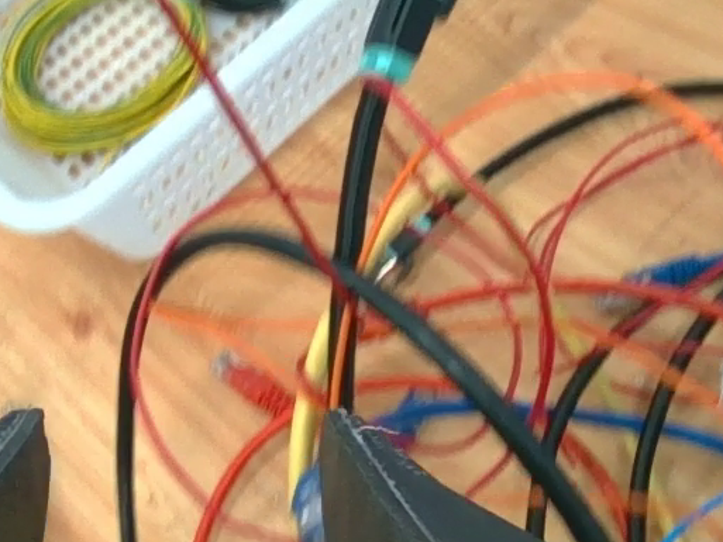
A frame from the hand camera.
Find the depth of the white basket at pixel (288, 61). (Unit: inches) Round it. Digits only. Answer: 16
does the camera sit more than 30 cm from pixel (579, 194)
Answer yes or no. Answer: Yes.
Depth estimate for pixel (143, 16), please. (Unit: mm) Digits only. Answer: 525
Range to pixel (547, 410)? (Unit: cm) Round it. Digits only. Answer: 38
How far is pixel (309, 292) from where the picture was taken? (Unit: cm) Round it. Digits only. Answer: 42
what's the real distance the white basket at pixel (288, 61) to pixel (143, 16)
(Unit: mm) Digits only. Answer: 171
